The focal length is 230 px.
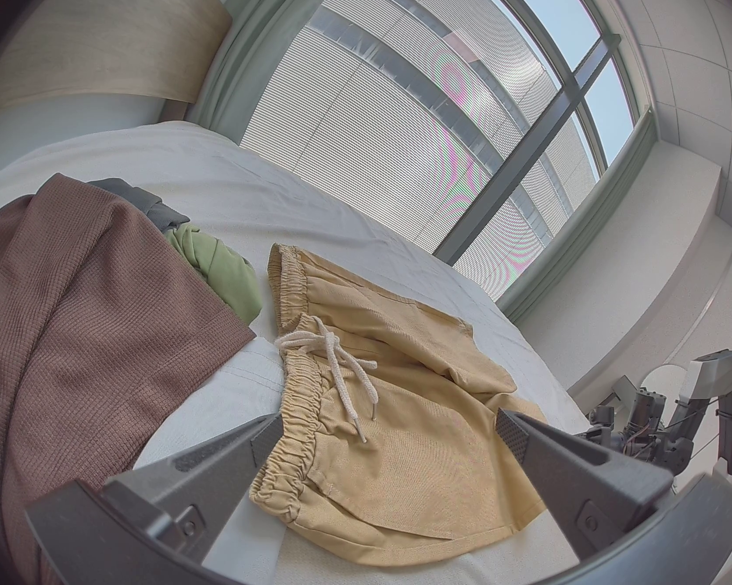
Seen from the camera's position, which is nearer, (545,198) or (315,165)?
(315,165)

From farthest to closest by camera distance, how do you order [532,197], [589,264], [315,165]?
[589,264]
[532,197]
[315,165]

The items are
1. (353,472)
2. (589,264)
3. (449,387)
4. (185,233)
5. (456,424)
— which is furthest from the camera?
(589,264)

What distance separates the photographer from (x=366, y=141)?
1028 mm

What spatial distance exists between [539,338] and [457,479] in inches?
80.61

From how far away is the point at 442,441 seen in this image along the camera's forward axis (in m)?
0.221

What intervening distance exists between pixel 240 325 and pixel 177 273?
0.210 feet

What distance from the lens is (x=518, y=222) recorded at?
140.3 centimetres

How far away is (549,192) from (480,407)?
1.815 meters

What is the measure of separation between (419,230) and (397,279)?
0.956 metres

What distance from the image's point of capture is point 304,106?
2.838 feet

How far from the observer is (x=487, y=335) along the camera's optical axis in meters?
0.673

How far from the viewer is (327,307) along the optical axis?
0.243 meters

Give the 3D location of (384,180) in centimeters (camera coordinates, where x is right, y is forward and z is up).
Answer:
(9.4, 116.7, 61.4)

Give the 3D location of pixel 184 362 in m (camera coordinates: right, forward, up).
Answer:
(-0.112, 0.115, -0.042)

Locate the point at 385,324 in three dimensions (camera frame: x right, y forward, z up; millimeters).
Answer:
(21, 246, -35)

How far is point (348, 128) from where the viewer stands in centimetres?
97.0

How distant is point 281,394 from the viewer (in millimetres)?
147

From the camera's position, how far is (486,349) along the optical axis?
0.554 metres

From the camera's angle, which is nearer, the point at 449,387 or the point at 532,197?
the point at 449,387

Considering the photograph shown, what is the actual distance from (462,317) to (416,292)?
7.77 inches

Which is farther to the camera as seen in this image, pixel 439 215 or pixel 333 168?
pixel 439 215

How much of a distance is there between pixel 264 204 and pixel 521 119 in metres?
1.651
